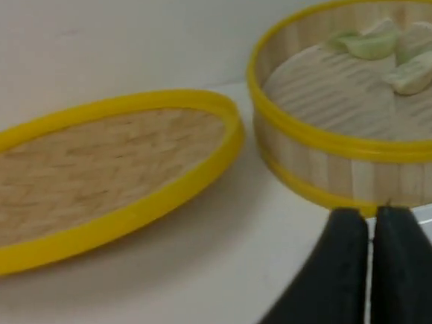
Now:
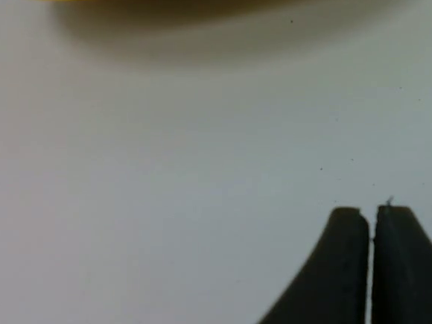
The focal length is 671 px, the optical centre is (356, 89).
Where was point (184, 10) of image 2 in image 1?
hidden
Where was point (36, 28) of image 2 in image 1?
out of view
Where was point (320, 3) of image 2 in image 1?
[161, 245]
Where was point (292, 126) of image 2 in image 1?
out of view
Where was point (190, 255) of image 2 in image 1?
out of view
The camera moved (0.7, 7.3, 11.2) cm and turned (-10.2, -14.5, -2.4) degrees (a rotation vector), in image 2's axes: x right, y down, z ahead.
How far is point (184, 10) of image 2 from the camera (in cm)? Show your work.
Match in image 1: hidden, so can't triangulate
Depth: about 42.4 cm
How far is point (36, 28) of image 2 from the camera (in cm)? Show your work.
Match in image 1: out of view, so can't triangulate
Depth: about 42.7 cm
